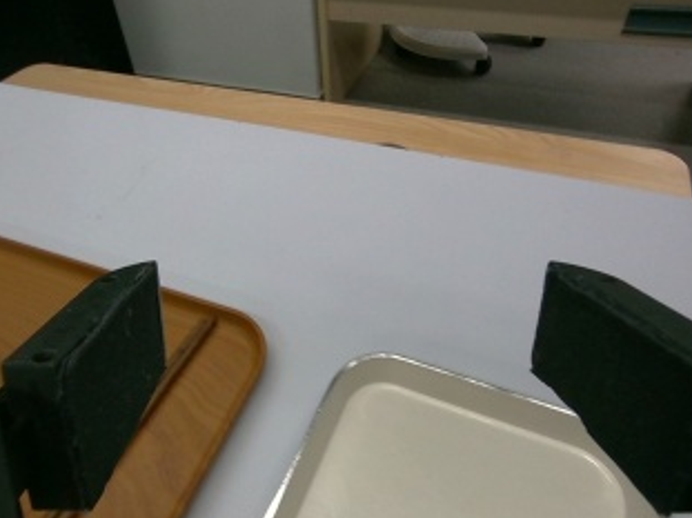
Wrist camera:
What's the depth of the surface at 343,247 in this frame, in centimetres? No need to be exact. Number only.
35
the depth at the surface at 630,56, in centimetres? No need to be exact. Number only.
184
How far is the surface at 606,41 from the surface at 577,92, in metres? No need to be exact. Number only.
0.48
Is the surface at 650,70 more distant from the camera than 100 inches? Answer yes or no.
No.
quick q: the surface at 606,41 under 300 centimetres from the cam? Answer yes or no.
Yes.
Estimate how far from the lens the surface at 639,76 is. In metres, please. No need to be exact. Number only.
1.73
